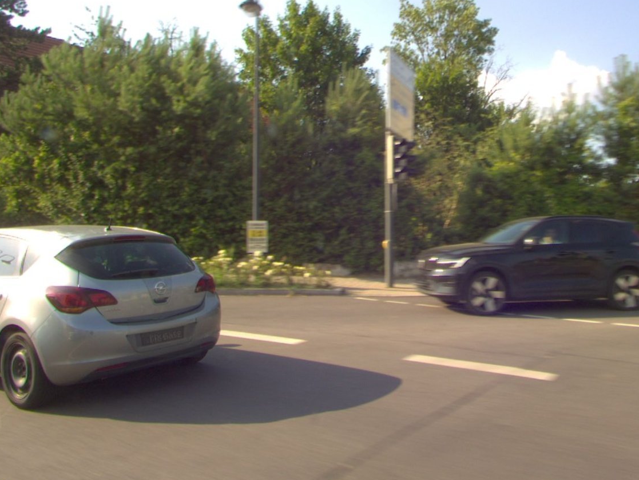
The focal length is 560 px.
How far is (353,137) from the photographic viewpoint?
14505 millimetres

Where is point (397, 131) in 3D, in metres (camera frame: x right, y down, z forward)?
(1.82, -2.43, 12.89)

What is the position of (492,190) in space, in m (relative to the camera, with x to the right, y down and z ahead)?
(4.58, -1.26, 14.39)

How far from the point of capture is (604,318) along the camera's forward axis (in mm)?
8566

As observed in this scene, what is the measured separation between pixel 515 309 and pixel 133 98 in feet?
35.7

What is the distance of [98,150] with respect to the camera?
1720cm

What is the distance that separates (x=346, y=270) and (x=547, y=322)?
7.31 meters

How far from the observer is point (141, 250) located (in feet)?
16.9

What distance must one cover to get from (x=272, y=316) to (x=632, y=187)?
34.5 feet

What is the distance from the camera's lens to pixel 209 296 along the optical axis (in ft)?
17.4

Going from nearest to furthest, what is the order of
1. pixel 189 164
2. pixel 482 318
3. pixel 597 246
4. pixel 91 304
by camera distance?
pixel 91 304 → pixel 482 318 → pixel 597 246 → pixel 189 164

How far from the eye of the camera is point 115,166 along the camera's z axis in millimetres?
16606

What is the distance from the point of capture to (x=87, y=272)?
15.7ft

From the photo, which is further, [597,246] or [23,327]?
[597,246]

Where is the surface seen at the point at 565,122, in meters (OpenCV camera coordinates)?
(6.77, -3.10, 14.64)

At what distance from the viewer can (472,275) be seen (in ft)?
29.9

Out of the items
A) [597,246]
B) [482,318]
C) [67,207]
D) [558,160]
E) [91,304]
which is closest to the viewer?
[91,304]

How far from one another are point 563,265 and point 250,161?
8856 millimetres

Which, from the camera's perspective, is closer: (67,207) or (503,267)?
(503,267)

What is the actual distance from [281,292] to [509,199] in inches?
260

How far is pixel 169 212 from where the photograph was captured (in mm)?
16393

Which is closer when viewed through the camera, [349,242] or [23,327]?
[23,327]

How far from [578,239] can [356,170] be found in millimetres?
6231
